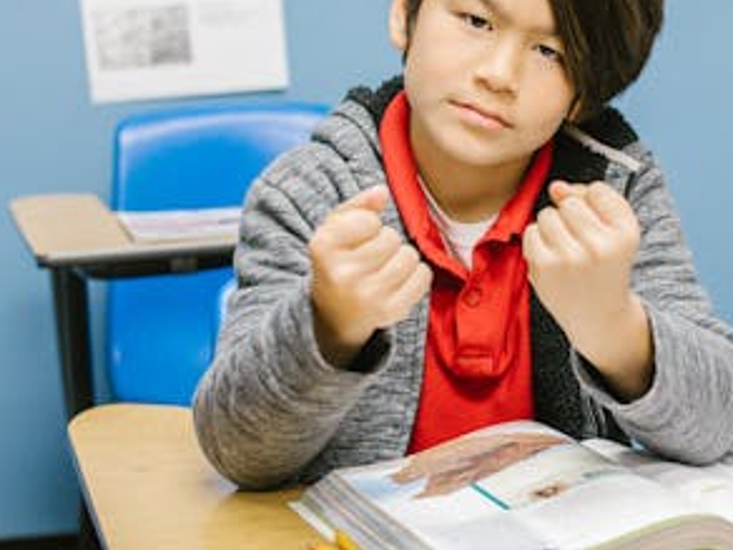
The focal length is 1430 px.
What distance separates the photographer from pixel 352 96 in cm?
121

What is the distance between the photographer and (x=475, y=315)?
1.13 meters

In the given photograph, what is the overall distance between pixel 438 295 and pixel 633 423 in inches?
8.9

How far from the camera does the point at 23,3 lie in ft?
8.20

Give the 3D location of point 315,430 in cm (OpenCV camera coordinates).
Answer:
(-3, 10, 97)

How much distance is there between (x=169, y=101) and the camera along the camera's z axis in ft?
8.45

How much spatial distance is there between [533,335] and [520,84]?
20cm

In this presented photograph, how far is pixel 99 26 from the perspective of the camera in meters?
2.52

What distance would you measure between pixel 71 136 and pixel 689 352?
176 cm

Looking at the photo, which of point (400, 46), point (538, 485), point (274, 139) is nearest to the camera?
point (538, 485)

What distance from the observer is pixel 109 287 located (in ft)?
7.87

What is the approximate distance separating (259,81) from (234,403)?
5.53 feet

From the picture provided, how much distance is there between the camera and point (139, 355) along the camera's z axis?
88.3 inches

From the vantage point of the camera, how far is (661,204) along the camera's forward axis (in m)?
1.18

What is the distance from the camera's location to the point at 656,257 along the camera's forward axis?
1.16 meters

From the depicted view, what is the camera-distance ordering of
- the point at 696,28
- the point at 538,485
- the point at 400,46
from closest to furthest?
1. the point at 538,485
2. the point at 400,46
3. the point at 696,28

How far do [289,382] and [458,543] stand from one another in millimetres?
186

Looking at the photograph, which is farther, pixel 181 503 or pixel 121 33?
pixel 121 33

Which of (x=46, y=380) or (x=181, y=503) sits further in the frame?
(x=46, y=380)

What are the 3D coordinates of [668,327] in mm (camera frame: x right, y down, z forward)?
(213, 37, 992)

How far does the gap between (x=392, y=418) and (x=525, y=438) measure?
13 centimetres

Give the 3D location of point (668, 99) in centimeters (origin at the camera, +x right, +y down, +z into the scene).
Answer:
(59, -34, 272)
